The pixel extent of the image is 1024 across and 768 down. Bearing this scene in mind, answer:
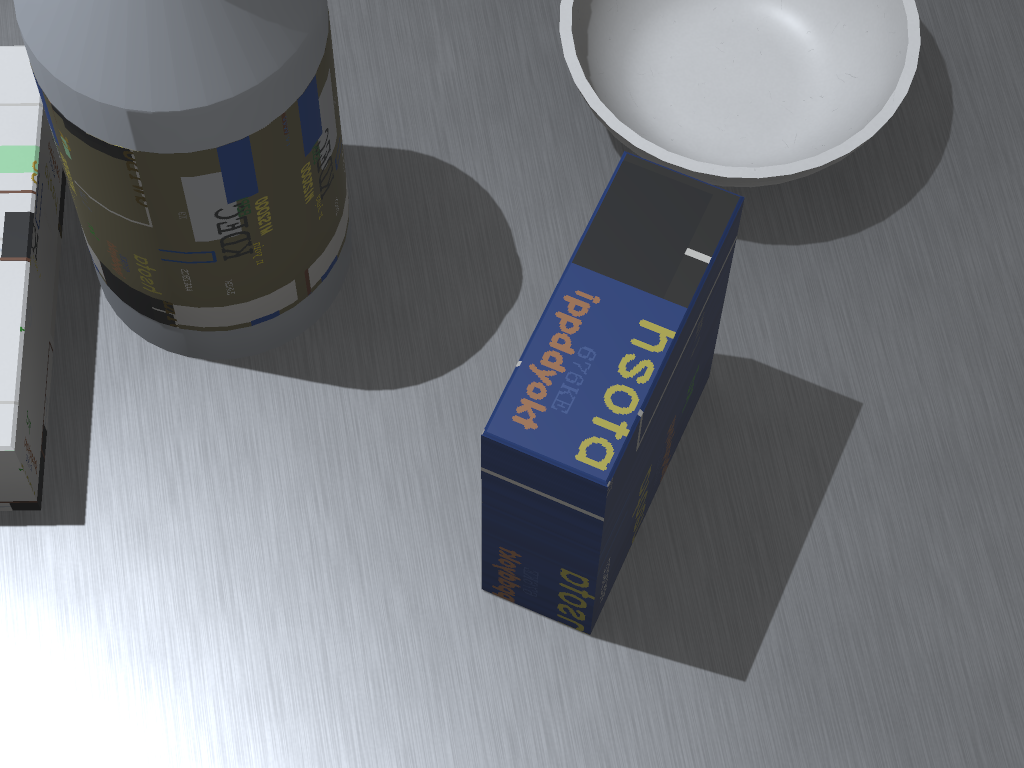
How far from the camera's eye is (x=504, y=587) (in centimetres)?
51.5

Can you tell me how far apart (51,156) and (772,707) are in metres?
0.218

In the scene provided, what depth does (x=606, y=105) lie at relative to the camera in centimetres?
56.3

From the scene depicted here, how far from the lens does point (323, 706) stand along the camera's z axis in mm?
511

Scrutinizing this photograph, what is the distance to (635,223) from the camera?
469 millimetres

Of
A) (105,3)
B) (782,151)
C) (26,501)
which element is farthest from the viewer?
(782,151)

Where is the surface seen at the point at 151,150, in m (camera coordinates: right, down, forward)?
(-0.074, -0.048, 0.465)

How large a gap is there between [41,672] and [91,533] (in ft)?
0.116

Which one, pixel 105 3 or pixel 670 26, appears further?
pixel 670 26

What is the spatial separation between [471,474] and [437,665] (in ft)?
0.159

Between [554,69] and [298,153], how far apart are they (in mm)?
120

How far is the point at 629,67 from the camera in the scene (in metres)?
0.582

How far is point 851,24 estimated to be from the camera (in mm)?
580

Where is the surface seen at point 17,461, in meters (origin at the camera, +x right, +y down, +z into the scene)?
(-0.111, 0.017, 0.506)

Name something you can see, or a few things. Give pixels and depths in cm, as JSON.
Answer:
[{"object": "bowl", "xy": [742, 79], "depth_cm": 58.3}]

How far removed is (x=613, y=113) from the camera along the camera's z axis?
0.564 m

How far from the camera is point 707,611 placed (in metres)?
0.522

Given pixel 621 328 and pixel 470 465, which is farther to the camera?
pixel 470 465
